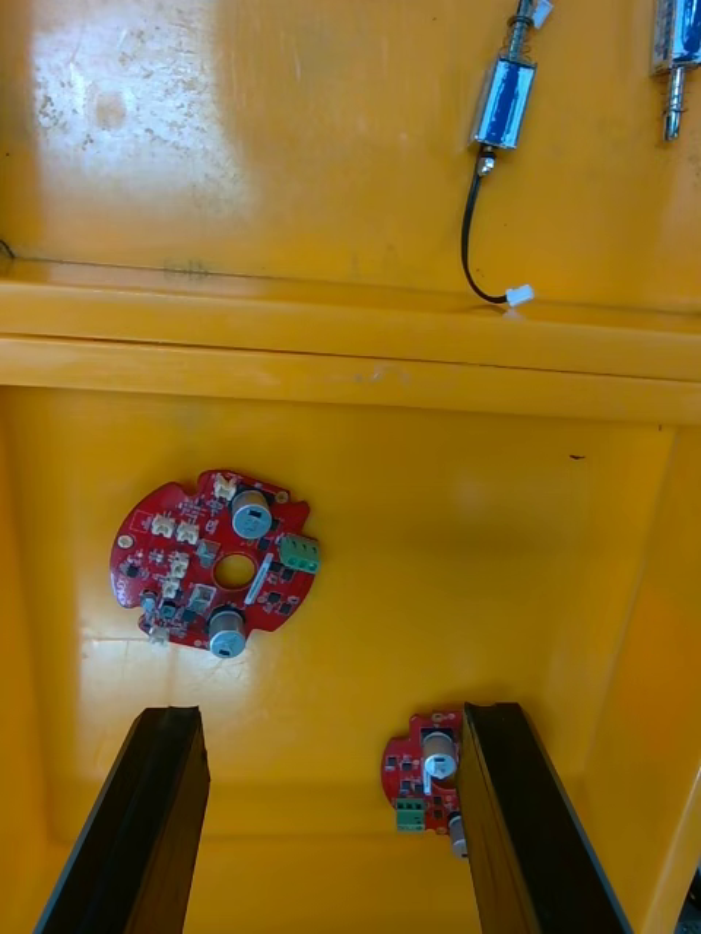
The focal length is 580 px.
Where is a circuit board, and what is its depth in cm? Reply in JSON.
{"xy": [168, 556], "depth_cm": 25.1}
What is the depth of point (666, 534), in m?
0.272
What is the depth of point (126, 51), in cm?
20.4
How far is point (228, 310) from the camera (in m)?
0.173
